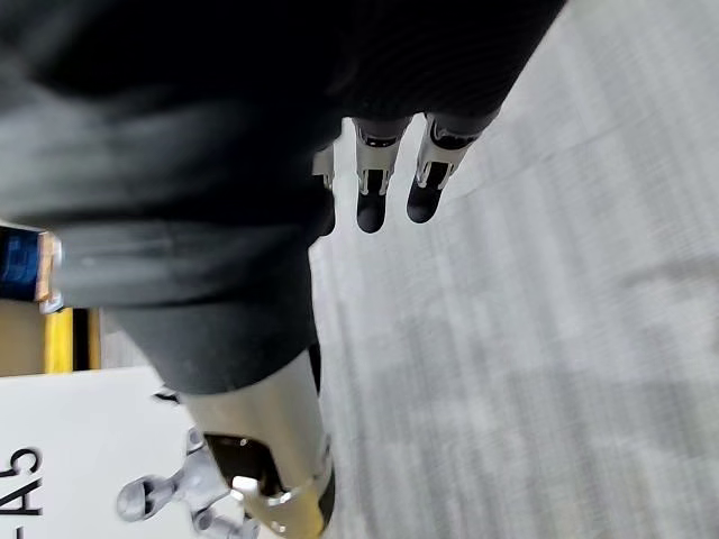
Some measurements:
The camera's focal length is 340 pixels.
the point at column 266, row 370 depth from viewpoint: 0.065 m
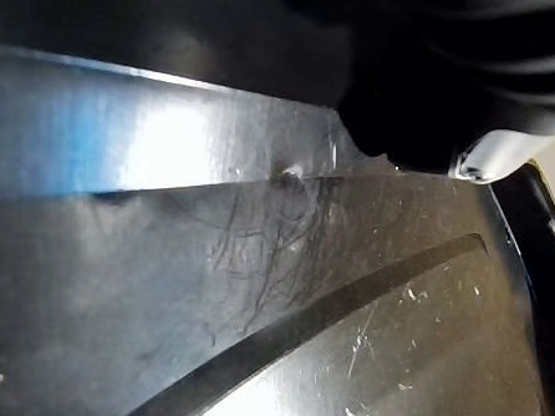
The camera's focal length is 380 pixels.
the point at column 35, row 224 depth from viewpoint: 0.062 m
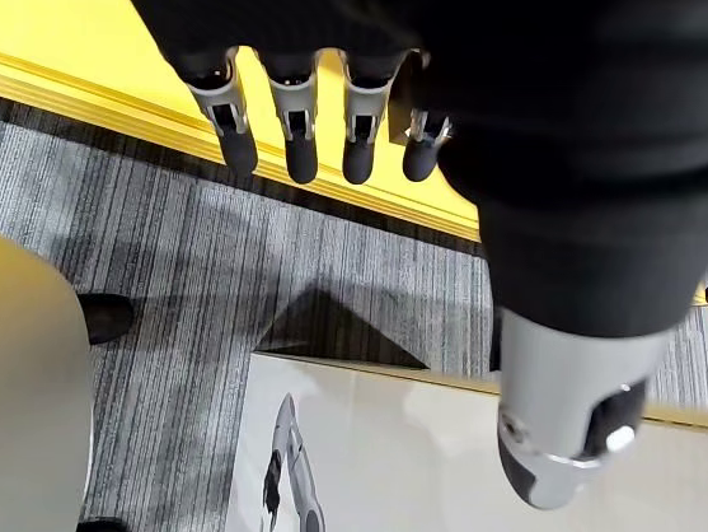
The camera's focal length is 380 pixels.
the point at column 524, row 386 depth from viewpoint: 0.075 m
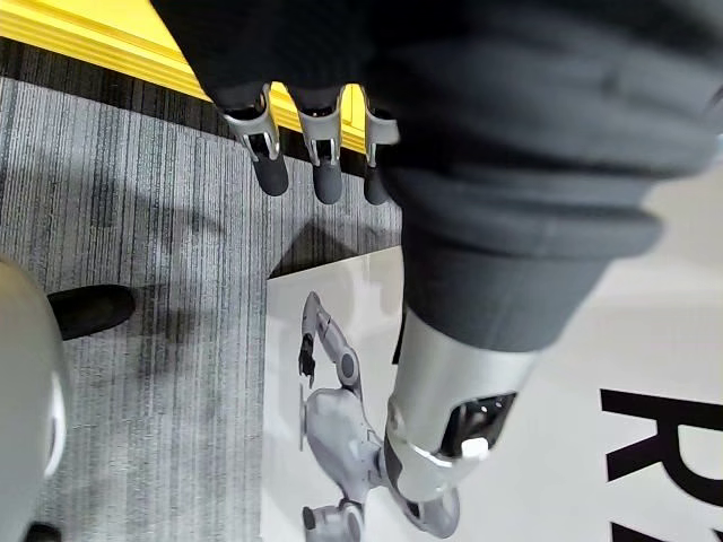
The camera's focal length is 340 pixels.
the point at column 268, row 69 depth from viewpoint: 0.070 m
